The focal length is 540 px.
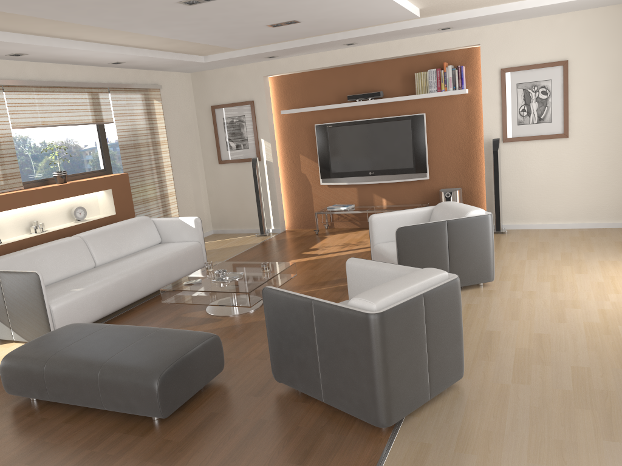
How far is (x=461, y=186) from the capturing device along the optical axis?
285 inches

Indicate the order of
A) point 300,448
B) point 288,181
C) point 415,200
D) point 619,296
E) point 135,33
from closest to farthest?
point 300,448 → point 619,296 → point 135,33 → point 415,200 → point 288,181

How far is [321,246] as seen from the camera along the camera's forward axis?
7.04 meters

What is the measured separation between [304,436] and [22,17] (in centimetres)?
370

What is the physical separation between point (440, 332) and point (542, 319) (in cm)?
144

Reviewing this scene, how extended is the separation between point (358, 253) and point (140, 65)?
364 cm

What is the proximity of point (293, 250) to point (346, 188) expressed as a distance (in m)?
1.49

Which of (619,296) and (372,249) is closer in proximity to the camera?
(619,296)

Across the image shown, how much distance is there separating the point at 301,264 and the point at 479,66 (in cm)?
340

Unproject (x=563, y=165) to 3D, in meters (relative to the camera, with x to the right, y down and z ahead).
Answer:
(3.04, -0.81, 6.48)

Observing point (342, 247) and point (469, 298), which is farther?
point (342, 247)

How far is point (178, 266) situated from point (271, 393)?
2872 mm

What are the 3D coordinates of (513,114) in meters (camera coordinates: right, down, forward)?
(2.47, -1.45, 6.56)

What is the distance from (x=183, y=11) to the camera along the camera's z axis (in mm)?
4095

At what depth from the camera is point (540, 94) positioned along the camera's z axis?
6.40 m

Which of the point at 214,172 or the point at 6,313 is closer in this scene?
the point at 6,313

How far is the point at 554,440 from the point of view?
2546 mm

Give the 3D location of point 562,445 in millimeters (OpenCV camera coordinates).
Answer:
(1171, 990, 2506)

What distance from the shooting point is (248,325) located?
14.6 ft

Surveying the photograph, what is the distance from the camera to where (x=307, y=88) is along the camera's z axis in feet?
25.5

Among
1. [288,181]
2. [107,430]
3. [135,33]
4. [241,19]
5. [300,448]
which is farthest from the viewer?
[288,181]

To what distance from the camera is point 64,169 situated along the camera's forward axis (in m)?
6.34

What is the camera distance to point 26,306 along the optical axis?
14.3 ft
